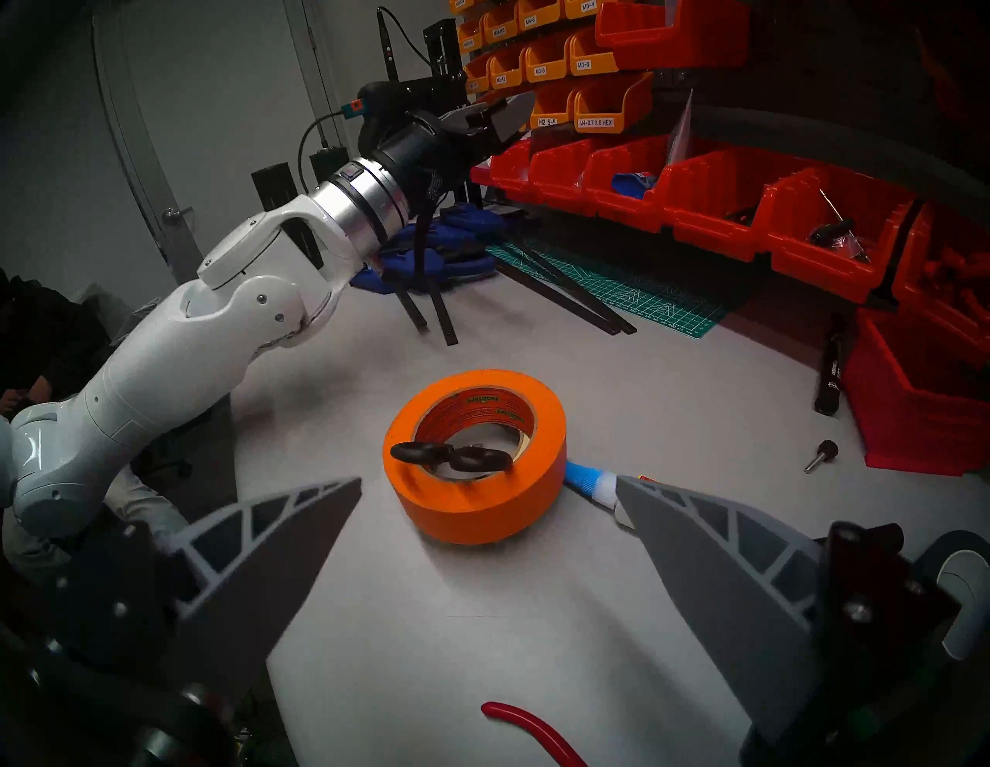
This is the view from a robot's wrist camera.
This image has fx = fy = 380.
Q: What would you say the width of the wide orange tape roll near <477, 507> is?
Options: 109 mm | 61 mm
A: 109 mm
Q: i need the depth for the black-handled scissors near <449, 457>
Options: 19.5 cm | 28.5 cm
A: 19.5 cm
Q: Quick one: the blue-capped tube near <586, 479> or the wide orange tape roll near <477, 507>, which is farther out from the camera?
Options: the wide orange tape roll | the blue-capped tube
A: the blue-capped tube
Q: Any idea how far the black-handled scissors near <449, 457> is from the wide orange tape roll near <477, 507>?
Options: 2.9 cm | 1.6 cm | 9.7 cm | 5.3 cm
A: 2.9 cm
